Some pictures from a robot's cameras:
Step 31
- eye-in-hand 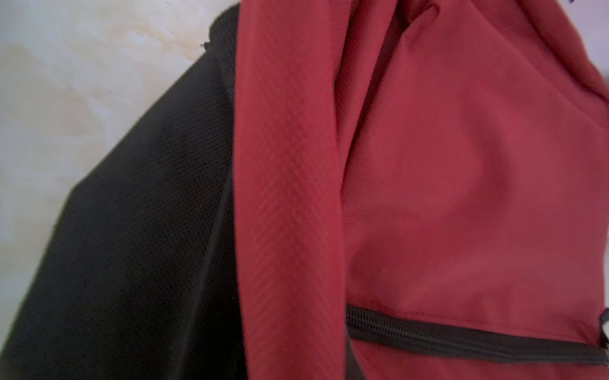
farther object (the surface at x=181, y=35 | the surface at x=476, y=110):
The surface at x=476, y=110.
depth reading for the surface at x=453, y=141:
11.7 centimeters.
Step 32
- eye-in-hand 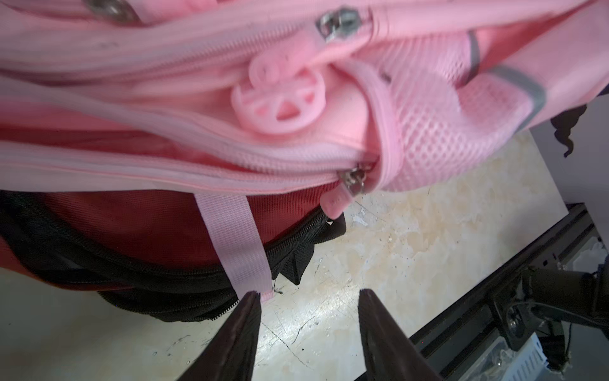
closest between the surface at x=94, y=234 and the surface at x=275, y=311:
The surface at x=94, y=234.
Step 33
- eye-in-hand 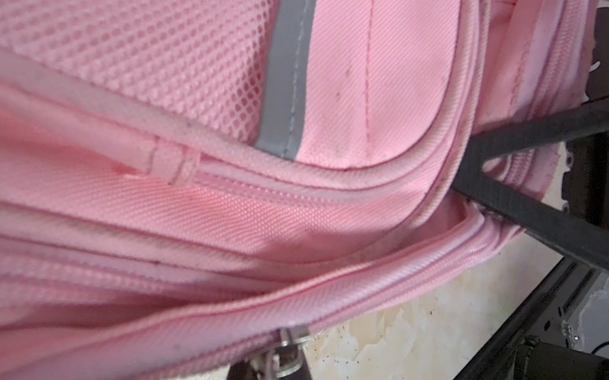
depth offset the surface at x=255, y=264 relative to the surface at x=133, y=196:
2.1 centimeters.
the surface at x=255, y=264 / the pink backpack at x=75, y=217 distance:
4.0 centimeters.
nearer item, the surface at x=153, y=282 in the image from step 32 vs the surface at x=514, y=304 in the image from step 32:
The surface at x=153, y=282 in the image from step 32.
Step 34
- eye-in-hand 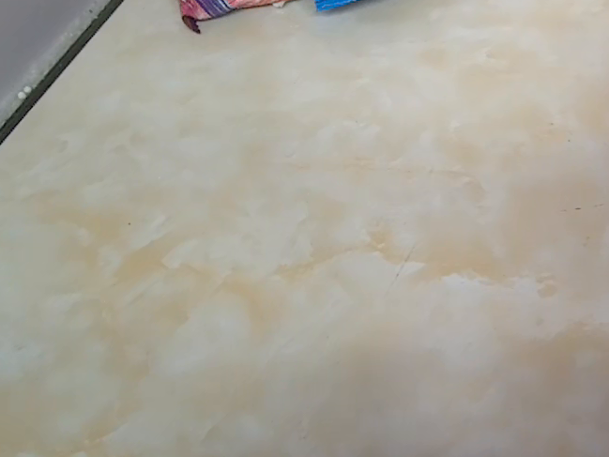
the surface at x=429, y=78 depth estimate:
28.3 centimeters.
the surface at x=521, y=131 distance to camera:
24.9 centimeters.
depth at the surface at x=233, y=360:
22.2 centimeters.
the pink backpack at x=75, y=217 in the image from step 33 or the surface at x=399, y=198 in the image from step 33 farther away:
The surface at x=399, y=198 in the image from step 33.
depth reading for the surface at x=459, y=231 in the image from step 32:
31.9 centimeters.
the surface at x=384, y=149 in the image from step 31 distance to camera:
10.5 centimeters.
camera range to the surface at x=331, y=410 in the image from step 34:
20.1 centimeters.
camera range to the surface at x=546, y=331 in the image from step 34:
19.3 centimeters.
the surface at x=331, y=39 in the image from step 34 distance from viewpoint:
31.7 centimeters.
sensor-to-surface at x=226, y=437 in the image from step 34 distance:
20.6 centimeters.
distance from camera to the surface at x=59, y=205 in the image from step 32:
11.2 centimeters.
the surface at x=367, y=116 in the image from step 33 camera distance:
9.0 centimeters.
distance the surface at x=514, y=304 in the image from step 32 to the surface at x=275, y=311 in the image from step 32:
33.8 centimeters.
